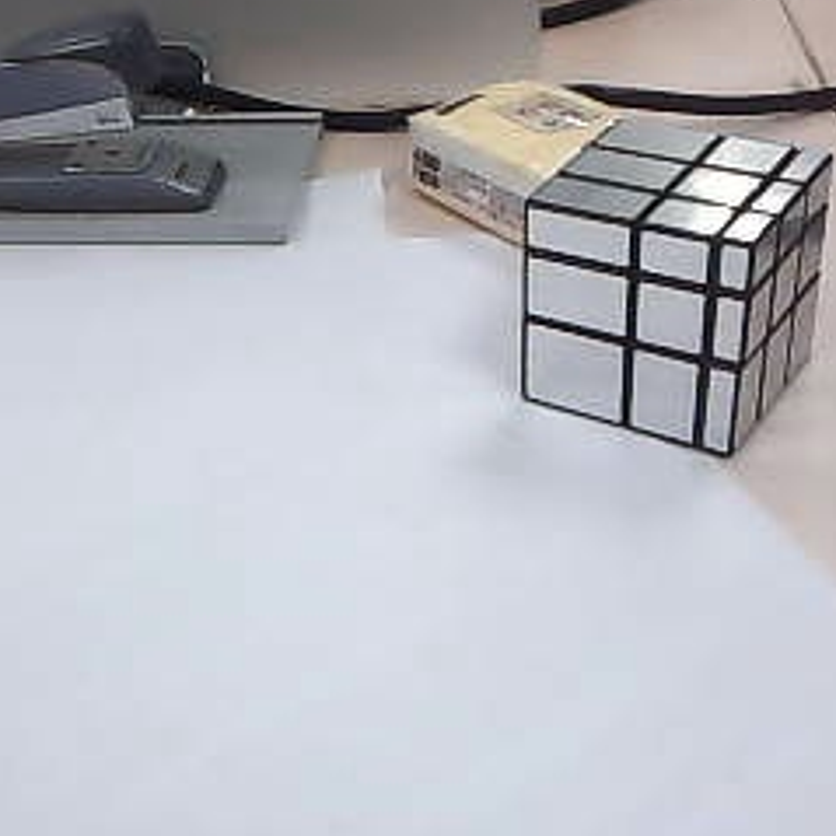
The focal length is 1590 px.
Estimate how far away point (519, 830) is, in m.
0.289
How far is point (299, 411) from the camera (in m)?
0.412
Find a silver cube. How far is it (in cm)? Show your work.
Position in the image: (673, 278)
Endpoints: (641, 431), (689, 130)
Size in the image = sqrt((689 - 641)**2 + (431 - 130)**2) = 305 px
Real size ~ 7.7 cm
Depth = focal length * real size / size in the image = 1590 * 7.7 / 305 = 40.1 cm
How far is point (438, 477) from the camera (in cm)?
38.4
